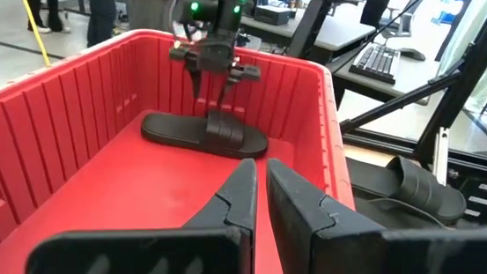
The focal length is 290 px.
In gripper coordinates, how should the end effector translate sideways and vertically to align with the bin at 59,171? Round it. To center the bin at 59,171 on the tool axis, the gripper moves 0.29 m to the left and 0.18 m down.
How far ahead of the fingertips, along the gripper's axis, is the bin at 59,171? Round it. In the gripper's forward direction, the gap from the tips to the bin at 59,171 measures 0.29 m.
